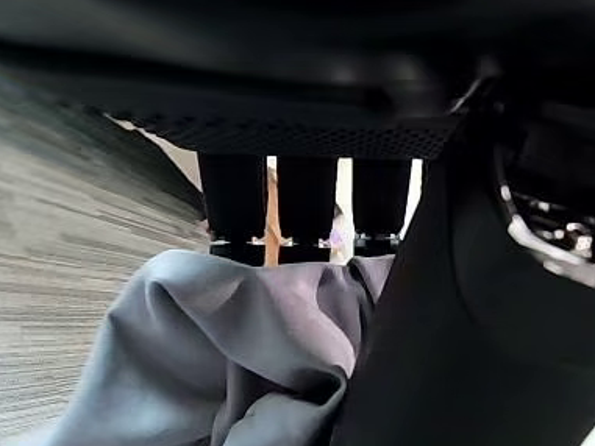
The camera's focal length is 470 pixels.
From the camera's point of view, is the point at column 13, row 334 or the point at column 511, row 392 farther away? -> the point at column 13, row 334
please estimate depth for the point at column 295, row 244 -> 5.8 inches
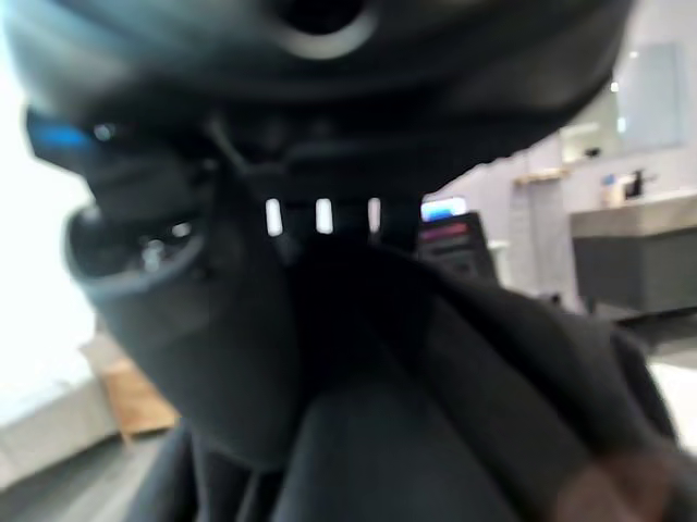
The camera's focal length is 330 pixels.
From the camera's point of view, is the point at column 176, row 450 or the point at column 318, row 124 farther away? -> the point at column 176, row 450
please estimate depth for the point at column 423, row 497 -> 2.5 inches
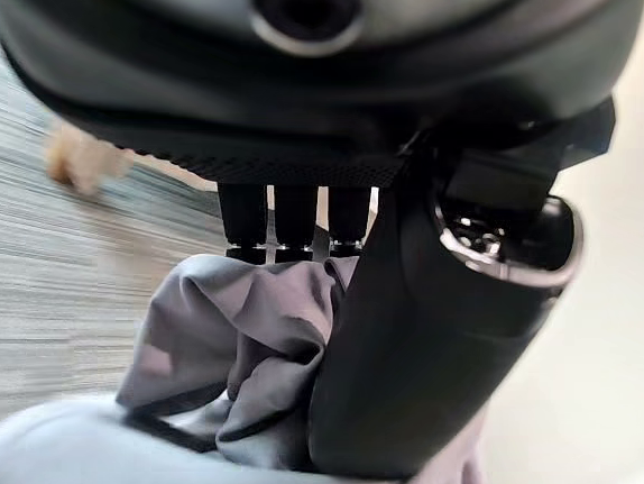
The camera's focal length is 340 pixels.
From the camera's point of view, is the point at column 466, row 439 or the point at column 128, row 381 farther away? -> the point at column 128, row 381
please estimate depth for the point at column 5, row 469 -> 5.5 inches
